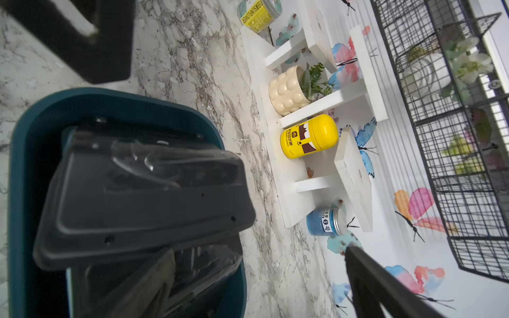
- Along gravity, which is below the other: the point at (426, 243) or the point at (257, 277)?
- the point at (257, 277)
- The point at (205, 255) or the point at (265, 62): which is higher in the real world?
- the point at (205, 255)
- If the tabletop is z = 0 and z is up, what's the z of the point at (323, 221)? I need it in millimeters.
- 45 mm
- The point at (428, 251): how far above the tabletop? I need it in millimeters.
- 227 mm
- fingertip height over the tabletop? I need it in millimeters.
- 168 mm
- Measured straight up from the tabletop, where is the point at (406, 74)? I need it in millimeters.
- 270 mm
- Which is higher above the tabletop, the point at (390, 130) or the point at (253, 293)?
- the point at (390, 130)
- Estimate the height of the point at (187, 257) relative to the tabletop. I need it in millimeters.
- 100 mm
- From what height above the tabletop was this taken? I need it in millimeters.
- 240 mm
